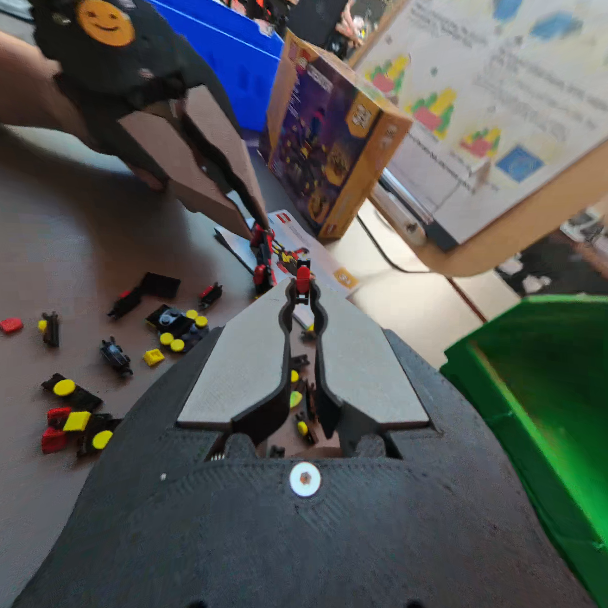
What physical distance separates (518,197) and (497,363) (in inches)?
7.33

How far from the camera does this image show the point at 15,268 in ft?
0.529

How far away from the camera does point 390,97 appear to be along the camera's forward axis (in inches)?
12.35

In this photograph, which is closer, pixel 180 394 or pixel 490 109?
pixel 180 394

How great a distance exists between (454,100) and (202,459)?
1.261 feet

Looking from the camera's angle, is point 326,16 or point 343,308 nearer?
point 343,308

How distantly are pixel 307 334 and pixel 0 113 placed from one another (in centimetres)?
29.8

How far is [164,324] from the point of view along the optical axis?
0.168m

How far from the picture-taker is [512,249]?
0.783 ft

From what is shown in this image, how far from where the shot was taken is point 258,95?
386 mm

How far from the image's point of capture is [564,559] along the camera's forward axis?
0.175 m

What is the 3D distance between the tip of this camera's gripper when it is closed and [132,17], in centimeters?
19.1

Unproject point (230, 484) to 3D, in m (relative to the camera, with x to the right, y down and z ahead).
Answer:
(-0.014, 0.035, 0.049)

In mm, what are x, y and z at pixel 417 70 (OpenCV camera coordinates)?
(134, -275, 301)

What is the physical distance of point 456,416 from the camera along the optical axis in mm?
66

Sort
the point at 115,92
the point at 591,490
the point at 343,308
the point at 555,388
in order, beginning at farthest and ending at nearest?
the point at 555,388, the point at 591,490, the point at 115,92, the point at 343,308

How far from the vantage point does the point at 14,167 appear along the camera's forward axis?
20.5 centimetres

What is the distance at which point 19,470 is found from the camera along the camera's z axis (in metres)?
0.113

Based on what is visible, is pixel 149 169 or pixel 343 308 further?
pixel 149 169

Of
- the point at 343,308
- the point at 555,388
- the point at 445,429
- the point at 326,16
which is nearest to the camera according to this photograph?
the point at 445,429

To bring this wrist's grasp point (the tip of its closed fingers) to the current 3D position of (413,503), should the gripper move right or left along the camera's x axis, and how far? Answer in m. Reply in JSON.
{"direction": "right", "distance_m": 0.020}

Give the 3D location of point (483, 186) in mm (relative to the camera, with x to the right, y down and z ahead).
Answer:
(179, -117, 255)

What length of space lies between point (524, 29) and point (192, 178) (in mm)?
354

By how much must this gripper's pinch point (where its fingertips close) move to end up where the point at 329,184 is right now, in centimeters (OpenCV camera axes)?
(2.8, -11.8, 12.8)

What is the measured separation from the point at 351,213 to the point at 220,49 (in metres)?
0.277

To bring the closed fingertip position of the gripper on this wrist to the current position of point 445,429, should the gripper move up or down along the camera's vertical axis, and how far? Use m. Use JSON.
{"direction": "down", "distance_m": 0.045}

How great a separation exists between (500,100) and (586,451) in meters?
0.379
